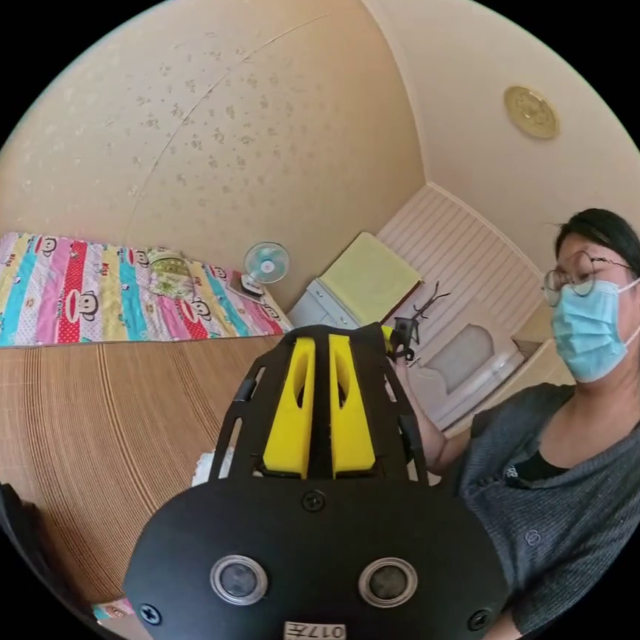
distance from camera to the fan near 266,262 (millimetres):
1545
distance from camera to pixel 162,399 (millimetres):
570
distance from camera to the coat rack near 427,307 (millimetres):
2470
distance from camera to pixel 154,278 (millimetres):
929
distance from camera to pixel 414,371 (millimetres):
2586
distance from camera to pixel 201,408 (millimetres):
670
